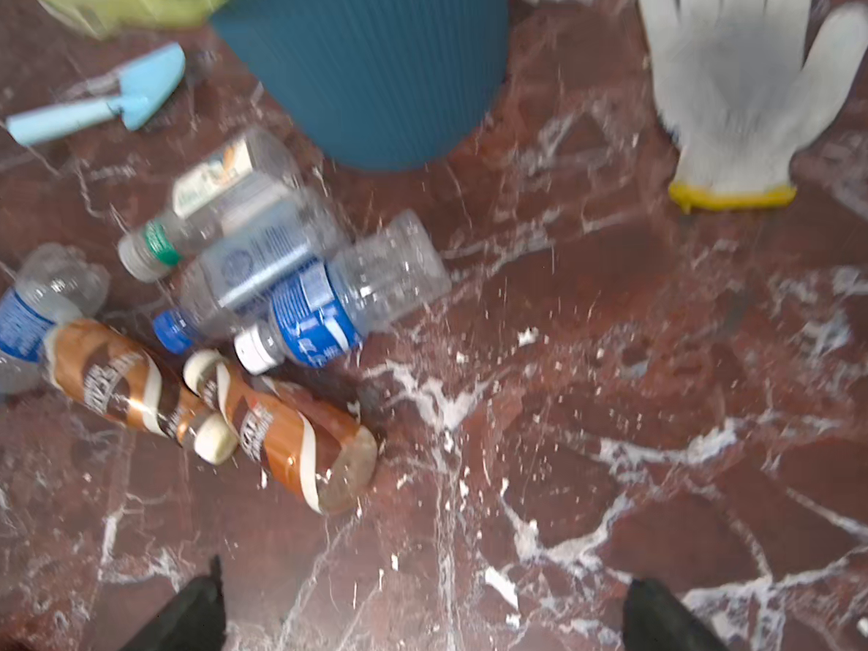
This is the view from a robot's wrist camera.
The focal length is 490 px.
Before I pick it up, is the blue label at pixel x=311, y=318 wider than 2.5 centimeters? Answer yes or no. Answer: yes
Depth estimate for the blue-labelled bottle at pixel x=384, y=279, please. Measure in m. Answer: 0.332 meters
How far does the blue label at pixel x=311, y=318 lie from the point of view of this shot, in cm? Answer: 33.7 centimeters
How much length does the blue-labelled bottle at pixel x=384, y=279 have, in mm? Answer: 159 millimeters
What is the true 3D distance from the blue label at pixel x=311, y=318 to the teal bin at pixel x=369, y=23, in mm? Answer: 172 millimeters
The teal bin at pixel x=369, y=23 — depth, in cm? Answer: 26.8 centimeters
